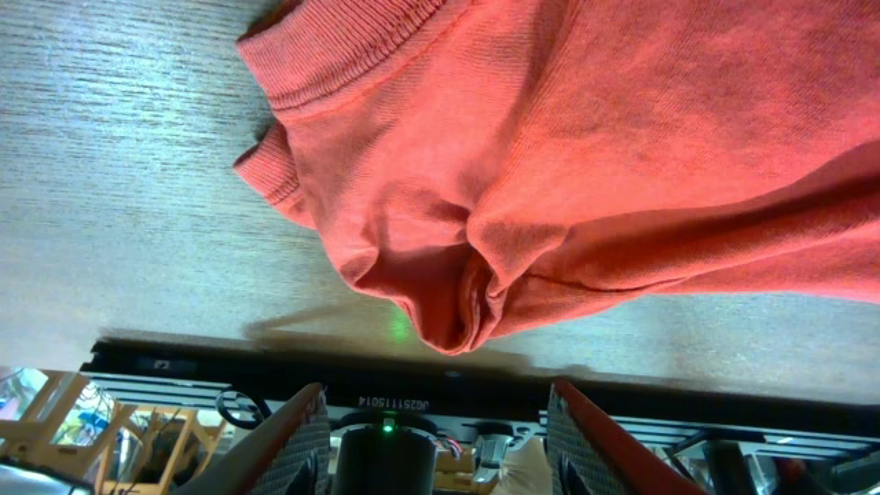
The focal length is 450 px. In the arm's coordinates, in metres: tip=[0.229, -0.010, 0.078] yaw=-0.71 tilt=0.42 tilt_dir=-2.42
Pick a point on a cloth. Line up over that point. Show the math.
Cloth: at (547, 158)
Spot straight below the gripper: (455, 156)
Offset right in the image ≈ 0.030 m
Offset up in the image ≈ 0.003 m
Image right, in the arm's axes = (cos(yaw), sin(yaw)) = (cos(-0.71), sin(-0.71)) = (0.758, -0.652)
Image up, in the arm's axes = (-sin(yaw), cos(yaw)) = (0.652, 0.758)
Move = offset right · image right + offset up · image up = 0.030 · (0.758, -0.652) + 0.003 · (0.652, 0.758) = (0.025, -0.017) m
Goal = tip + move = (0.229, -0.010) + (0.025, -0.017) = (0.254, -0.027) m
Length of the move = √(0.025² + (-0.017)²) = 0.030 m
Lined up before moving (within 0.02 m)? 0.030 ≥ 0.02, so no
